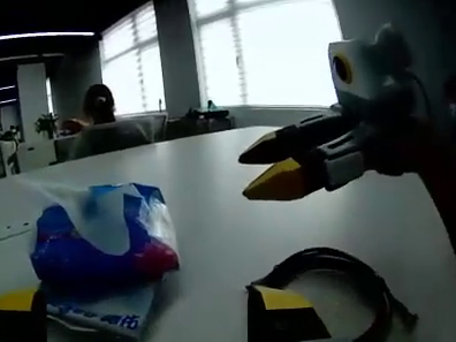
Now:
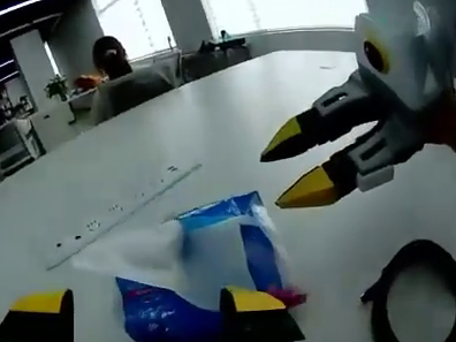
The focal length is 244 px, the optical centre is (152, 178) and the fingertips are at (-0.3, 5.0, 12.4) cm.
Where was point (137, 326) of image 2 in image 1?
[43, 258]
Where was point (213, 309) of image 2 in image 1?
[114, 254]
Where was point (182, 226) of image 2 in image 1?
[94, 193]
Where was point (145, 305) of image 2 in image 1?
[53, 242]
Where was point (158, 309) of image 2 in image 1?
[63, 247]
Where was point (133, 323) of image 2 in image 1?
[41, 255]
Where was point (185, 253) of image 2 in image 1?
[90, 211]
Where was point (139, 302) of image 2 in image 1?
[49, 238]
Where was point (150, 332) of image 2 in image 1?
[53, 265]
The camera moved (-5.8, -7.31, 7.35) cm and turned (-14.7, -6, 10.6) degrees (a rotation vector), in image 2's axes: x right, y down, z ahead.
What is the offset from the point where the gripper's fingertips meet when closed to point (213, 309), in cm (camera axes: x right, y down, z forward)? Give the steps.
Match in image 1: (114, 254)
Lens distortion: too large to triangulate
Depth by eye ≈ 14.0 cm
Right of the camera ≈ 4.0 cm
Down from the camera ≈ 8.6 cm
From the fingertips = (right, down, depth) - fingertips = (4.0, 8.6, 14.0) - (-0.3, 5.0, 12.4) = (4.3, 3.6, 1.6) cm
Between the fingers? no
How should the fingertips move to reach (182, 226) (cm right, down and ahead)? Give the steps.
Match in image 1: (94, 193)
Lens distortion: small
With the camera's turn undone = (94, 193) rotated by (14.7, 6, -10.6) degrees = (118, 138)
Shift in y = 138 - 226 = -88 px
Pixels from centre = 138 - 178 = -40 px
Depth = (focal length × move down - pixels from centre × move ahead) / shift = (244 × (-7.31) - (-40) × 7.35) / (-88) = (-1783.64 - (-294)) / (-88) = -1489.64 / (-88) = 16.9 cm
Right of the camera = (x - centre x) × depth / focal length = (182 - 152) × 16.9 / 244 = 2.1 cm
Down from the camera = (y - centre y) × depth / focal length = (226 - 178) × 16.9 / 244 = 3.3 cm
From the fingertips = (right, down, depth) - fingertips = (2.1, 3.3, 16.9) - (-0.3, 5.0, 12.4) = (2.4, -1.7, 4.5) cm
Between the fingers? no
